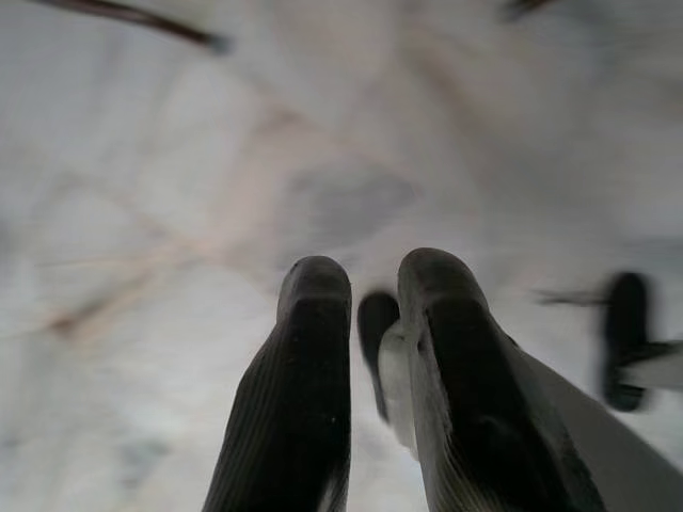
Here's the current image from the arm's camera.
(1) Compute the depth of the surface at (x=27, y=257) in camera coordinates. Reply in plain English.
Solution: Measured from the camera, the surface at (x=27, y=257) is 740mm away.
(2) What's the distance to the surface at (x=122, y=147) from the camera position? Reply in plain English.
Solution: The surface at (x=122, y=147) lies at roughly 744mm from the camera.
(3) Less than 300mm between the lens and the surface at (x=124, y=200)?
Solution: No.
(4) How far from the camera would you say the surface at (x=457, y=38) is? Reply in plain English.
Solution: The depth at the surface at (x=457, y=38) is 687mm.
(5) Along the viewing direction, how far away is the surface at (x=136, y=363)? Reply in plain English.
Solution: The surface at (x=136, y=363) sits 705mm from the camera.
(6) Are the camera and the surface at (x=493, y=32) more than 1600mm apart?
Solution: No.
